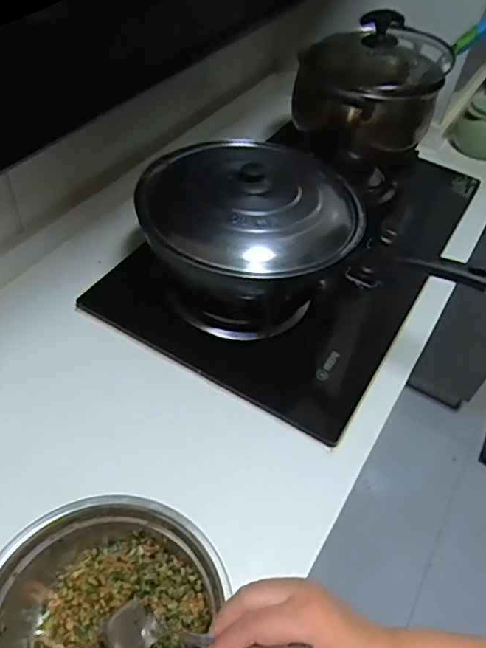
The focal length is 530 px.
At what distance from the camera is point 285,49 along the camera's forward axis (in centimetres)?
123.9

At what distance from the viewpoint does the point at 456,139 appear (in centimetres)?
122.9

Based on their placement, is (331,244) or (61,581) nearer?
(61,581)

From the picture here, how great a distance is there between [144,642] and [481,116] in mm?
1210

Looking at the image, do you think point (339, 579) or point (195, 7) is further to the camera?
point (339, 579)

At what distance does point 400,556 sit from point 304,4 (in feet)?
4.95

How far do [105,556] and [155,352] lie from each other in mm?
287

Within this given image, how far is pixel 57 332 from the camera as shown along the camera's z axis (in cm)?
75.2

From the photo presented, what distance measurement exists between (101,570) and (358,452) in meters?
0.35

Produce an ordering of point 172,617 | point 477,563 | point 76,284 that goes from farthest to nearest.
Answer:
point 477,563, point 76,284, point 172,617

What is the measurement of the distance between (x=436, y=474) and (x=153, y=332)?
1150mm

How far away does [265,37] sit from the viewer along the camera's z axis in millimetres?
1190

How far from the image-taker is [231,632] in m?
0.34

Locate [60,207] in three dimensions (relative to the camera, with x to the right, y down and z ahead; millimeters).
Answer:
(-308, -195, 905)

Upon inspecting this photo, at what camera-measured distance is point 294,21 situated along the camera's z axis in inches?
46.95

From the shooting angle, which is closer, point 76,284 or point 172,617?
point 172,617

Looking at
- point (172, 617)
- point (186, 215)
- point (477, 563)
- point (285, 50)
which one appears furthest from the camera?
point (477, 563)

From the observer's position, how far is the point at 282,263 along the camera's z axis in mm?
674

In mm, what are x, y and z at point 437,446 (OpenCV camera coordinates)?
(602, 380, 1618)

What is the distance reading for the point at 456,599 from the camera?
5.094ft

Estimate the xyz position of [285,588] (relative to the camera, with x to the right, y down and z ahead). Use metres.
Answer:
(0.029, 0.181, 0.354)

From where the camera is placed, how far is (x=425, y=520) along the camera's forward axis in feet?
5.21

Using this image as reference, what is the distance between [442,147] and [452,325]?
497 millimetres
